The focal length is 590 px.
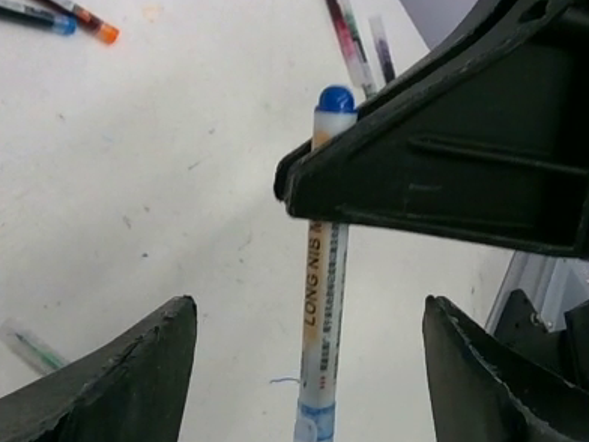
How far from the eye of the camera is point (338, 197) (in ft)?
0.51

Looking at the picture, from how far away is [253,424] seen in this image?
1.109ft

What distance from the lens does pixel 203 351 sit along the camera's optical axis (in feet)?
1.09

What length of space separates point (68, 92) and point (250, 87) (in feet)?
0.46

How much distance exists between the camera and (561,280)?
686 mm

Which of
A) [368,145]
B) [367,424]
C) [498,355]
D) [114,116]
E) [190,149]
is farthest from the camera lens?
[367,424]

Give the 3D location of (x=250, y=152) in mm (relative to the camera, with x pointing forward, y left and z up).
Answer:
(409, 30, 47)

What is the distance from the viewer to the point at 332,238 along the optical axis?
0.16 m

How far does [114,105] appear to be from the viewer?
13.68 inches

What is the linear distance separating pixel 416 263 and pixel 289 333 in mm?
167

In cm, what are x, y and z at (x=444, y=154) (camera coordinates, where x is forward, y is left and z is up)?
(15.3, -4.0, 1.8)

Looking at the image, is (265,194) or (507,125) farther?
(265,194)

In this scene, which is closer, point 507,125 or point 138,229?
point 507,125

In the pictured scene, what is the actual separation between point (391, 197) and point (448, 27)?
1.964 feet

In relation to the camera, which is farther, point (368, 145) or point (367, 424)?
point (367, 424)

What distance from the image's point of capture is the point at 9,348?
0.880 ft

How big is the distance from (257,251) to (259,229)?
1.6 cm

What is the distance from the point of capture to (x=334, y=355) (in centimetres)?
17.0

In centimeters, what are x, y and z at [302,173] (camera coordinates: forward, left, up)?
(15.2, -0.2, 1.2)

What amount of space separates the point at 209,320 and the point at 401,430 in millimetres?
175

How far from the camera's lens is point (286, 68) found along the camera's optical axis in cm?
46.8

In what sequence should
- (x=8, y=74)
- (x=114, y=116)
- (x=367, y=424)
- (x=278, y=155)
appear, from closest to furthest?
(x=8, y=74)
(x=114, y=116)
(x=367, y=424)
(x=278, y=155)

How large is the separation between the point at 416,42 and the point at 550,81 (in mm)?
525
